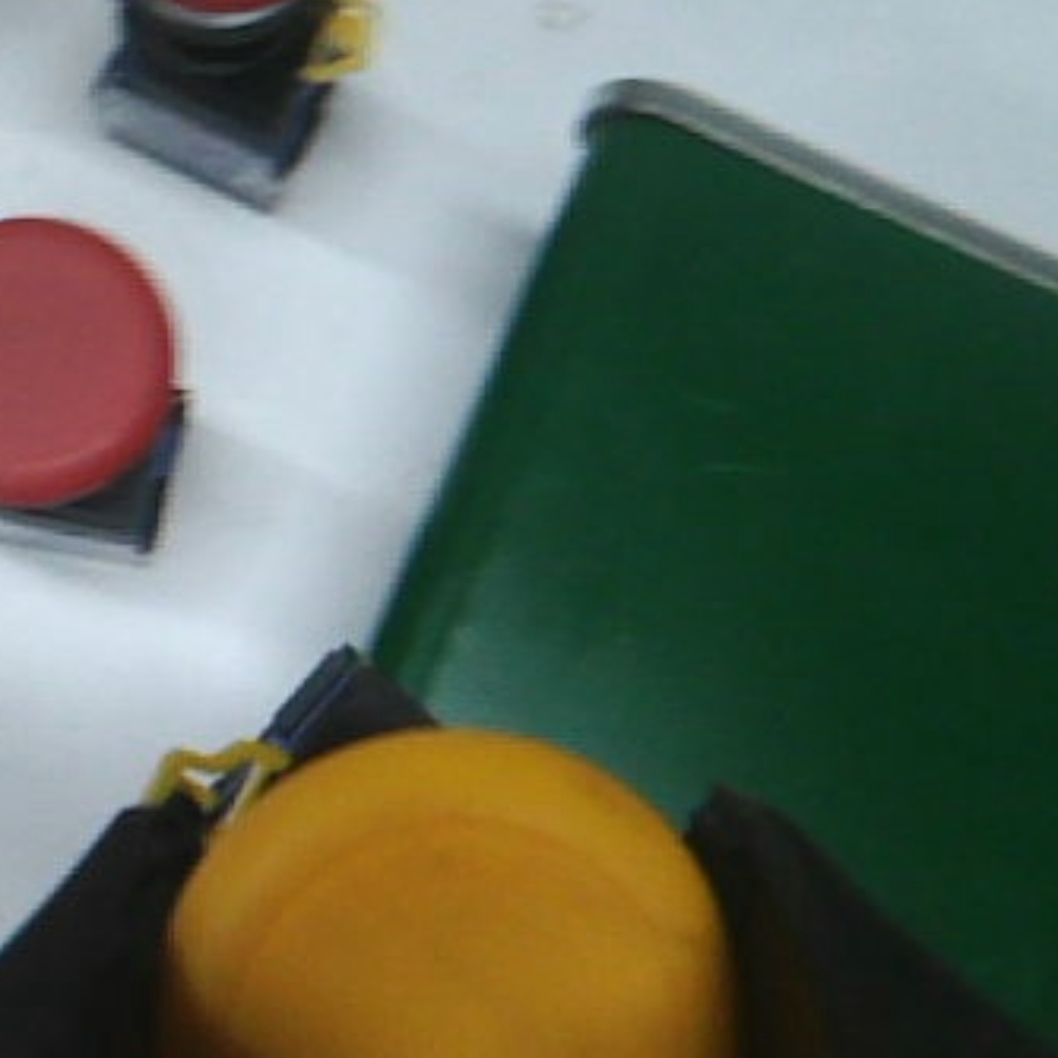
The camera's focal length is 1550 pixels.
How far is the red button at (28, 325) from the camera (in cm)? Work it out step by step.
Actual span ~ 3.8 cm
Edges: (28, 220), (28, 508)
Span in the image = 508 - 220 = 288 px
Depth = focal length * actual span / span in the image = 1550 * 3.8 / 288 = 20.5 cm
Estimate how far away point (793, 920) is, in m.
0.100
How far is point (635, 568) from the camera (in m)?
0.217
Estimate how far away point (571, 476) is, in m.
0.217
